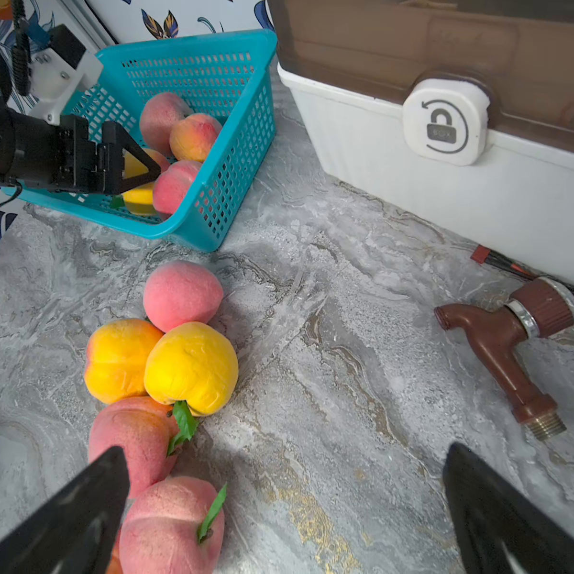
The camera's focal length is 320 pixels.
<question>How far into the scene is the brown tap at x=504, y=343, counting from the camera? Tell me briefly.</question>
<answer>Roughly 0.240m.</answer>
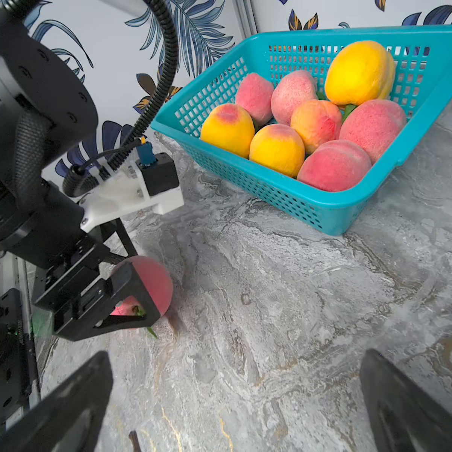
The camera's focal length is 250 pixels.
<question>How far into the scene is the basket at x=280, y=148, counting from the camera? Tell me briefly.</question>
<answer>Roughly 0.308m.</answer>
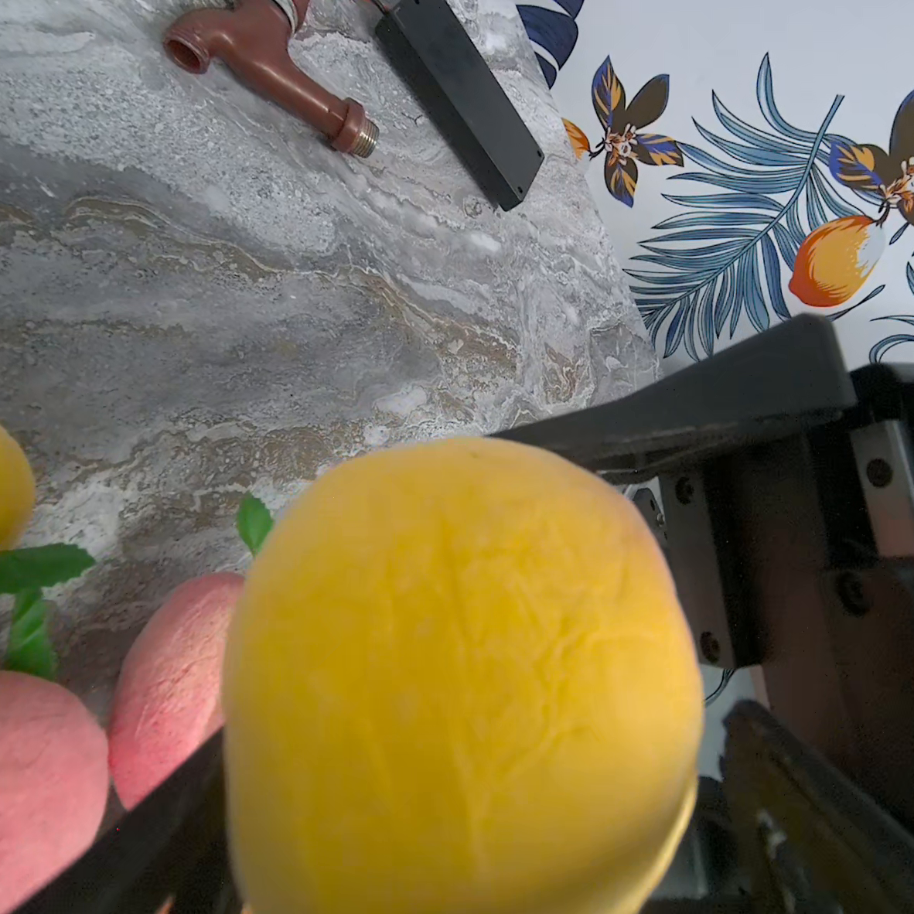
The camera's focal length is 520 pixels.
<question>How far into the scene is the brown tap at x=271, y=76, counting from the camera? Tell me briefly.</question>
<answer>Roughly 0.268m.</answer>
